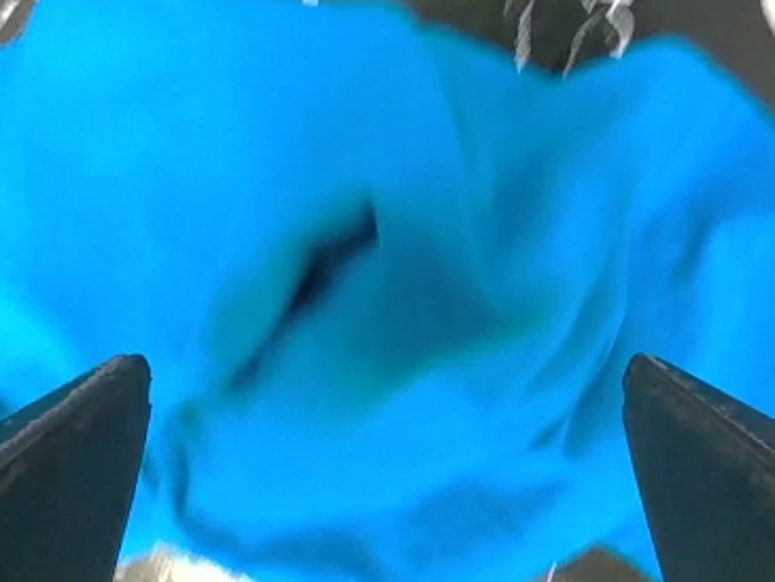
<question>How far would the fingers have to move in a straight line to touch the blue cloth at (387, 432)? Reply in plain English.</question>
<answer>Something like 6.3 centimeters.</answer>
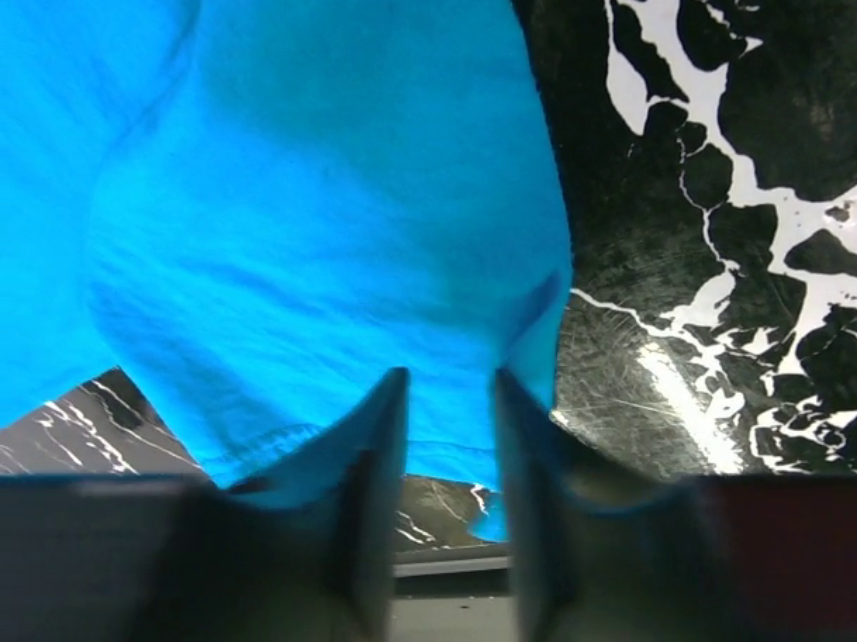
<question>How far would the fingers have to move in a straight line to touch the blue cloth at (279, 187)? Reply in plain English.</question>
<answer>Something like 6.6 centimeters.</answer>
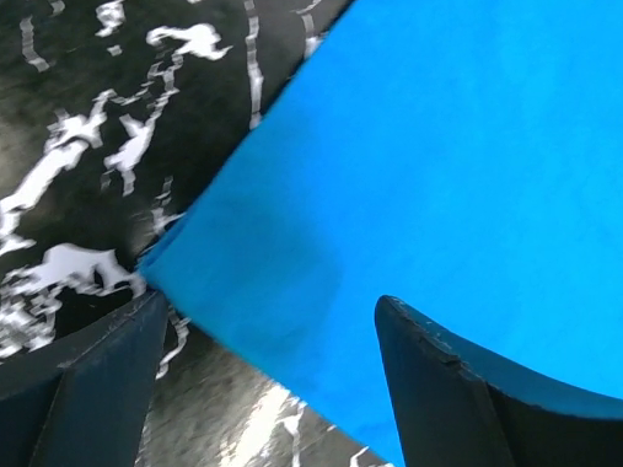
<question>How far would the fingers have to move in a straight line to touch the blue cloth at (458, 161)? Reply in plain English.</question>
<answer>Something like 10.2 centimeters.</answer>
